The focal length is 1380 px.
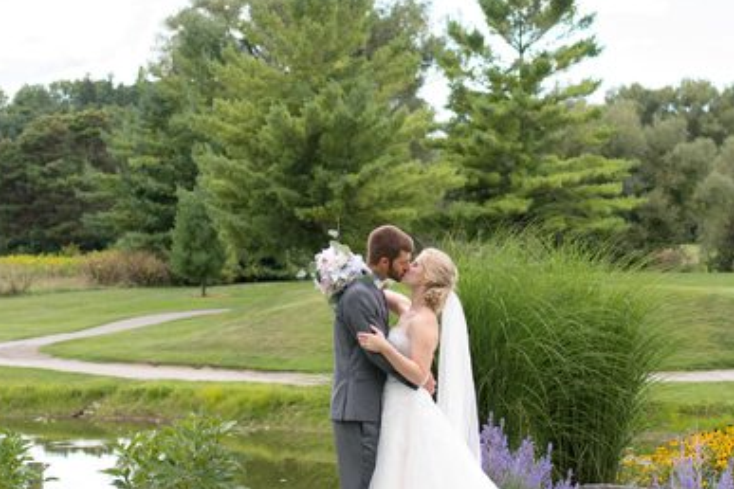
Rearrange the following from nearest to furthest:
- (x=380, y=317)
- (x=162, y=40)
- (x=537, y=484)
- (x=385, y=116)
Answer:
(x=380, y=317) < (x=537, y=484) < (x=385, y=116) < (x=162, y=40)

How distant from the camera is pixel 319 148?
1202 inches

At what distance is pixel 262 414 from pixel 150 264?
2550 cm

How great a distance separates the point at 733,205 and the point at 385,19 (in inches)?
654

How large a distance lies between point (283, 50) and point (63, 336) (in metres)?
9.15

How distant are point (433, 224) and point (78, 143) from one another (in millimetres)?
30650

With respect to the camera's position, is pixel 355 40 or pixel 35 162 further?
pixel 35 162

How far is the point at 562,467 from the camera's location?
10.3 metres

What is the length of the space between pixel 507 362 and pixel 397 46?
113ft

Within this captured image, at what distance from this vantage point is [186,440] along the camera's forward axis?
9.86 meters

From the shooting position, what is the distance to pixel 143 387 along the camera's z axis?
2062cm

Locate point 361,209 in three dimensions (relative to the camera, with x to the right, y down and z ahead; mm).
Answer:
(-121, -777, 30239)

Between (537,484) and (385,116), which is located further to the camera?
(385,116)

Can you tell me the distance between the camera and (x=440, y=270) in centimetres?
724

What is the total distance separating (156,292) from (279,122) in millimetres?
10634

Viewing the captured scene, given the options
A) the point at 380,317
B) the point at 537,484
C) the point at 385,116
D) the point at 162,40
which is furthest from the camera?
the point at 162,40

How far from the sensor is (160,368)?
22969 millimetres

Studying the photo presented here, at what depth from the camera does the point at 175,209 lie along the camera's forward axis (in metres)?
45.0

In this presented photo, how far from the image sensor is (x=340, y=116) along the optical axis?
29997 mm

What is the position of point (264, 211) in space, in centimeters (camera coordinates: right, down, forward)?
(-229, -76, 3103)

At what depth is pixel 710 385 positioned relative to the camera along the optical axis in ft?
59.0

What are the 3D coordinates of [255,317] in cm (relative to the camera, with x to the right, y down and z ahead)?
(-215, 139, 2690)

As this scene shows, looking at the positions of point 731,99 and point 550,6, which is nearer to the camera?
point 550,6
